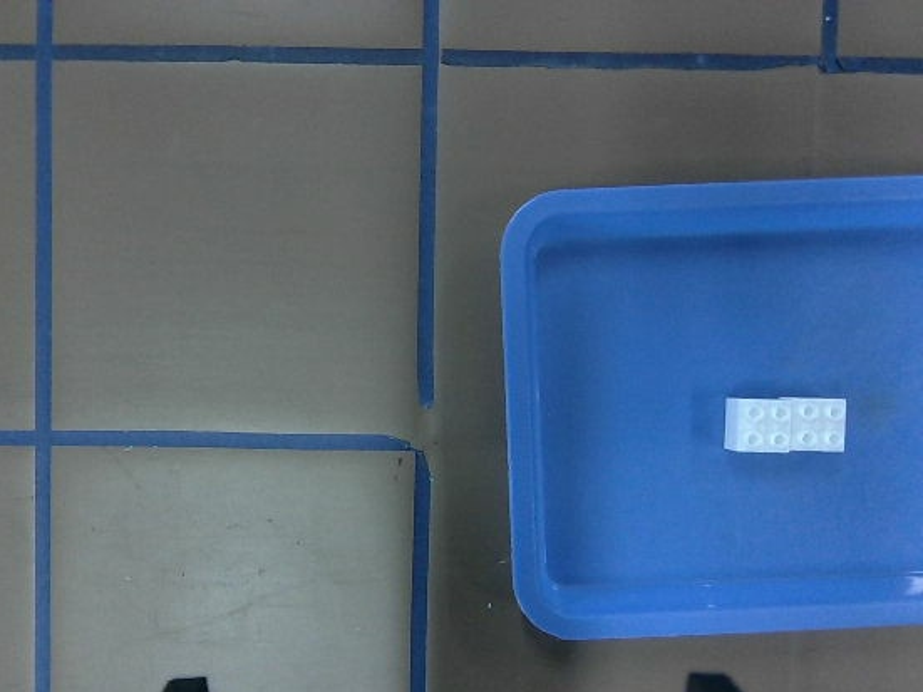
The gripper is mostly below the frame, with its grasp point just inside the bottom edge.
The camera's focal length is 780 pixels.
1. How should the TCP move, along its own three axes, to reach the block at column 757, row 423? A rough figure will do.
21cm to the right, 1cm up and 31cm forward in the hand's frame.
